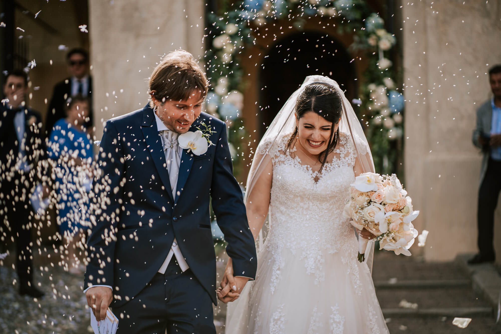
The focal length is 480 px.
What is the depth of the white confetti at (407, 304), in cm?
519.5
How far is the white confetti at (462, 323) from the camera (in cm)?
480.9
